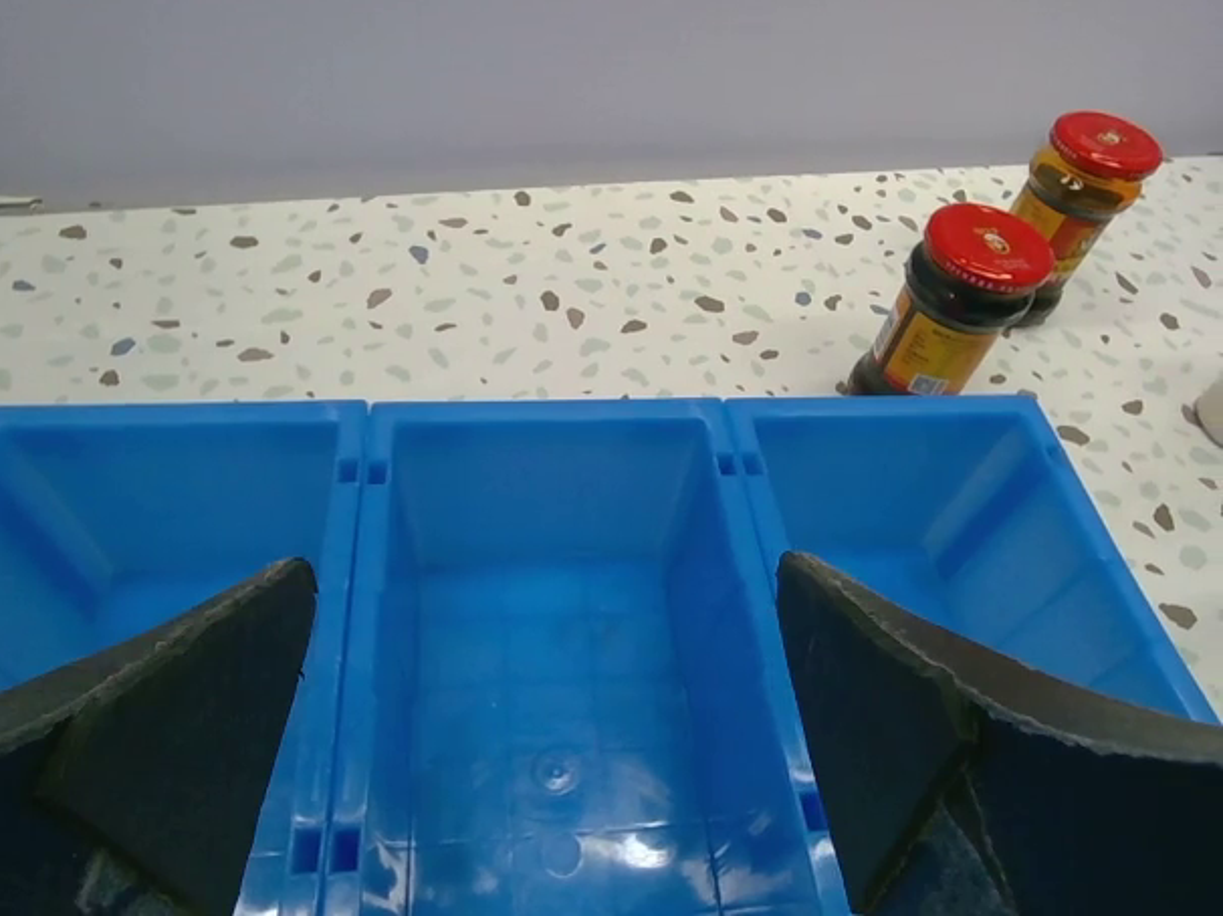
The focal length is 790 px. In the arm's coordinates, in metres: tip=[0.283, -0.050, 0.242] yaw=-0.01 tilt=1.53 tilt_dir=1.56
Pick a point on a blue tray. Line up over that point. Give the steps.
Blue tray: pixel (543, 719)
Where the gripper would land: (525, 849)
Error right in the image ≈ 0.006 m
Error up in the image ≈ 0.055 m
Image right, in the arm's axes = (cos(yaw), sin(yaw)) = (cos(-0.01), sin(-0.01)) = (1.000, -0.010)
Image up, in the arm's axes = (-sin(yaw), cos(yaw)) = (0.010, 1.000)
Move = error right × image right + error up × image up = 0.006 × (1.000, -0.010) + 0.055 × (0.010, 1.000) = (0.007, 0.055) m
Goal = tip + move = (0.283, -0.050) + (0.007, 0.055) = (0.290, 0.005) m
Distance to move = √(0.007² + 0.055²) = 0.055 m
Lined up already (within 0.02 m)? 0.055 ≥ 0.02, so no
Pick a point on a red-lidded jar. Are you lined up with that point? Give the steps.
Red-lidded jar: pixel (977, 265)
Where the gripper would land: (525, 849)
Error right in the image ≈ 0.213 m
Error up in the image ≈ 0.238 m
Image right, in the arm's axes = (cos(yaw), sin(yaw)) = (cos(-0.01), sin(-0.01)) = (1.000, -0.010)
Image up, in the arm's axes = (-sin(yaw), cos(yaw)) = (0.010, 1.000)
Move = error right × image right + error up × image up = 0.213 × (1.000, -0.010) + 0.238 × (0.010, 1.000) = (0.215, 0.236) m
Goal = tip + move = (0.283, -0.050) + (0.215, 0.236) = (0.498, 0.186) m
Distance to move = √(0.215² + 0.236²) = 0.319 m
Lined up (within 0.02 m)? 0.319 ≥ 0.02, so no
